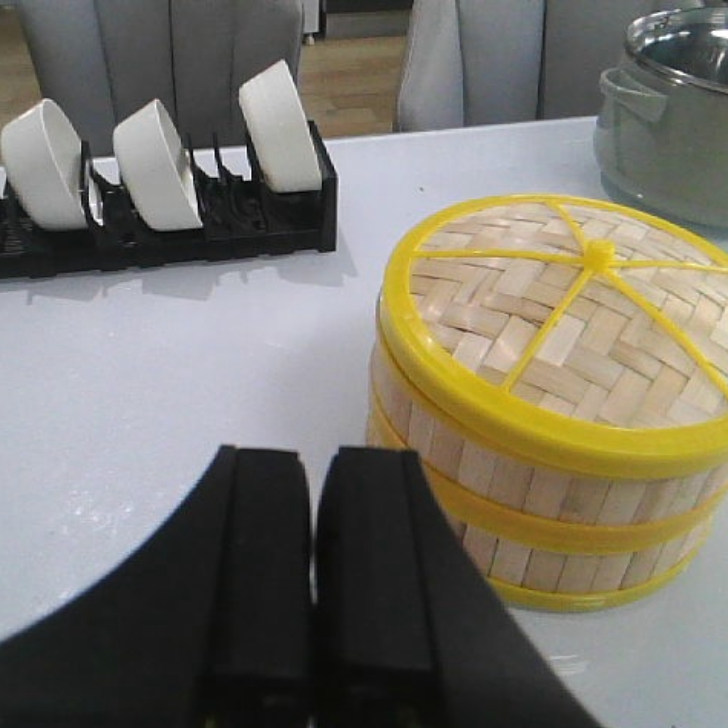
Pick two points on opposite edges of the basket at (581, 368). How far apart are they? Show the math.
Actual size ≈ 20.3 cm
Opposite edges: (383, 288), (726, 491)
Apparent size = √((726 − 383)² + (491 − 288)²) = 399 px
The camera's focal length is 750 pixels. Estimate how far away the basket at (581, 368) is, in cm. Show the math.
Distance = focal length × actual size ÷ apparent size = 750 × 20.3 ÷ 399 = 38.2 cm
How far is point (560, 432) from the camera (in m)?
0.347
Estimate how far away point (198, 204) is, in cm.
70.6
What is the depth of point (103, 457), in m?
0.513
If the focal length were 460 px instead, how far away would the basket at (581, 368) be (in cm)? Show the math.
Distance = focal length × actual size ÷ apparent size = 460 × 20.3 ÷ 399 = 23.4 cm
